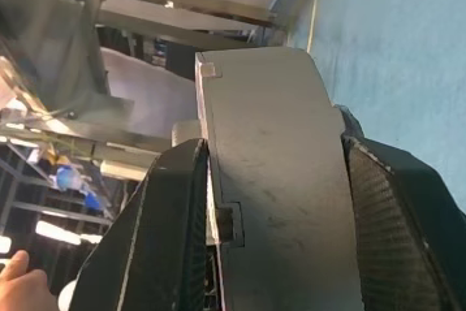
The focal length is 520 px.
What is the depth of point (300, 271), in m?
0.088
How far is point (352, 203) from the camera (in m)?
0.090
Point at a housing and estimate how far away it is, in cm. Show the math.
Location: (276, 202)
Opposite edges: (214, 238), (354, 222)
Size in the image = √((354 − 214)² + (238 − 222)²) = 141 px
True size ≈ 2.4 cm
Distance = focal length × true size ÷ size in the image = 520 × 2.4 ÷ 141 = 8.9 cm
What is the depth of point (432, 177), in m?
0.076
